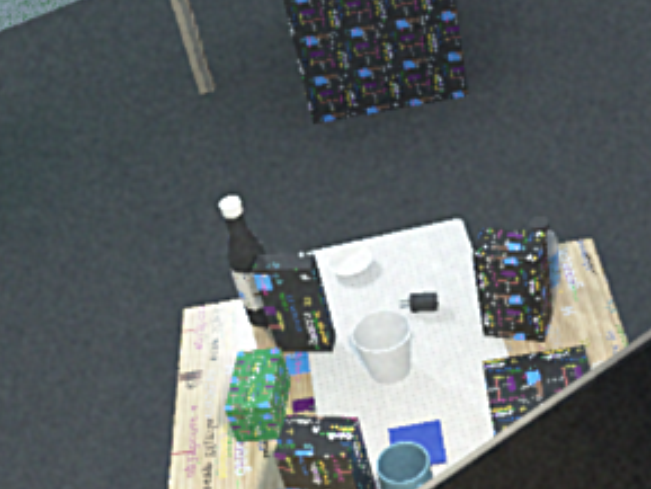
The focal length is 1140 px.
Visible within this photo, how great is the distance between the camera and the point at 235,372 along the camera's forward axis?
167.5 centimetres

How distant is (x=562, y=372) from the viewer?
1614 millimetres

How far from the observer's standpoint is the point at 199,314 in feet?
6.267

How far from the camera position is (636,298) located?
2837 mm

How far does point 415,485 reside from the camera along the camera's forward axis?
1.433m

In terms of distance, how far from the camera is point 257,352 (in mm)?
1700

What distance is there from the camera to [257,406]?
1612mm

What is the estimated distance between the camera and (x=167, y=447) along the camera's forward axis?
9.062 feet

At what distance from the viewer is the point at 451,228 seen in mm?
1953

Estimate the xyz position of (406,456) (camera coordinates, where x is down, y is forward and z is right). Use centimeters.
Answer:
(28.1, 149.4, 10.7)

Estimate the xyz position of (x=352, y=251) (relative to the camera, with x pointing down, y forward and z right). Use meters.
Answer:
(0.012, 1.939, 0.046)
